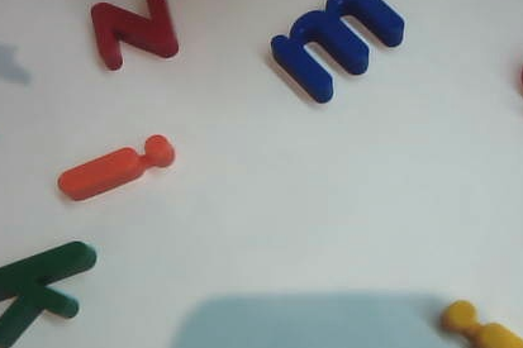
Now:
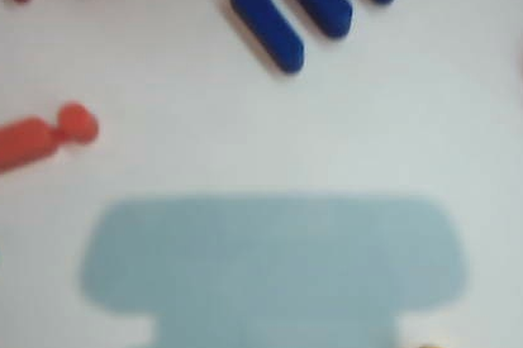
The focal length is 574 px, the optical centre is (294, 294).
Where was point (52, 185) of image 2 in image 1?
[140, 199]
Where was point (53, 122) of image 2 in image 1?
[141, 151]
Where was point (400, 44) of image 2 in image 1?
[410, 73]
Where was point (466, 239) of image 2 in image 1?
[479, 217]
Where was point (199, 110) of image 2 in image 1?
[253, 135]
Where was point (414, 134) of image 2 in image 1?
[427, 139]
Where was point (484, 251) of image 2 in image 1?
[495, 225]
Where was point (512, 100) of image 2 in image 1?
[505, 107]
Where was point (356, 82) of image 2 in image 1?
[377, 104]
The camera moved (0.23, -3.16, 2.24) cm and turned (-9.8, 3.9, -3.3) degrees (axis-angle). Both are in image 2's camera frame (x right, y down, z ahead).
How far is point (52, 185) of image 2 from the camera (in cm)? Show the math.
In image 1: (140, 199)
Lens distortion: small
Corrected for the turn = (140, 199) rotated by (9.8, -3.9, 3.3) degrees = (98, 80)
Shift in y = 80 − 185 = -105 px
Pixels from centre = 80 − 294 = -214 px
Depth = (focal length × move down − pixels from centre × move ahead) / shift = (574 × (-3.16) − (-214) × 2.24) / (-105) = (-1813.84 − (-479.36)) / (-105) = -1334.48 / (-105) = 12.7 cm
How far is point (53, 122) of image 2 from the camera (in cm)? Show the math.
In image 1: (141, 151)
Lens distortion: small
Corrected for the turn = (141, 151) rotated by (9.8, -3.9, 3.3) degrees = (99, 26)
Shift in y = 26 − 122 = -96 px
Pixels from centre = 26 − 294 = -268 px
Depth = (focal length × move down − pixels from centre × move ahead) / shift = (574 × (-3.16) − (-268) × 2.24) / (-96) = (-1813.84 − (-600.32)) / (-96) = -1213.52 / (-96) = 12.6 cm
